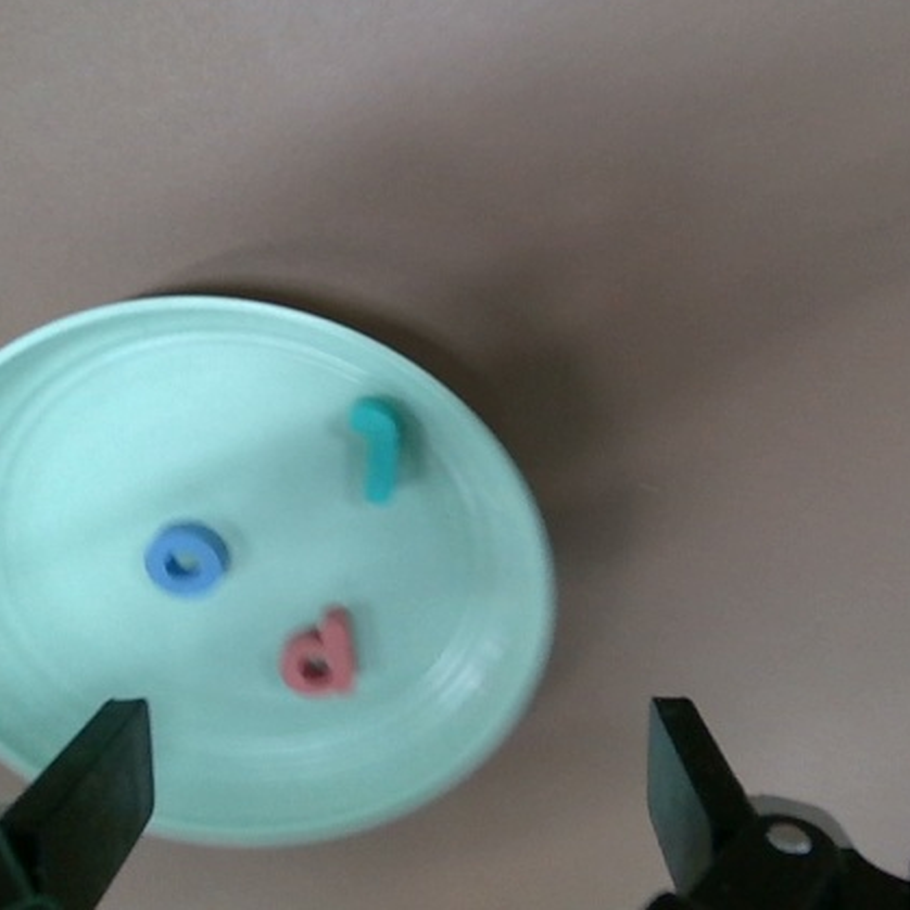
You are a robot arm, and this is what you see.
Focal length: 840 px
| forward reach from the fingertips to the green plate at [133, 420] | 95 millimetres |
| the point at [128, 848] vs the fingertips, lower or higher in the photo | Lower |
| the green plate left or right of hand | Left |
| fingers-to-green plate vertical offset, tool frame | Up by 47 millimetres |
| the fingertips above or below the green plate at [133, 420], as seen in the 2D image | Below |
